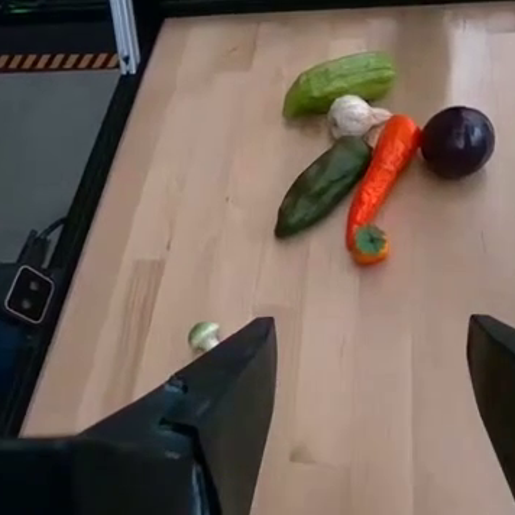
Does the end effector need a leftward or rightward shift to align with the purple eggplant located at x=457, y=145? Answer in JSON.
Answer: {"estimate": "right"}
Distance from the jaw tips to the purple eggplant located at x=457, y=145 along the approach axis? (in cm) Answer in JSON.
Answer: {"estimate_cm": 34.8}
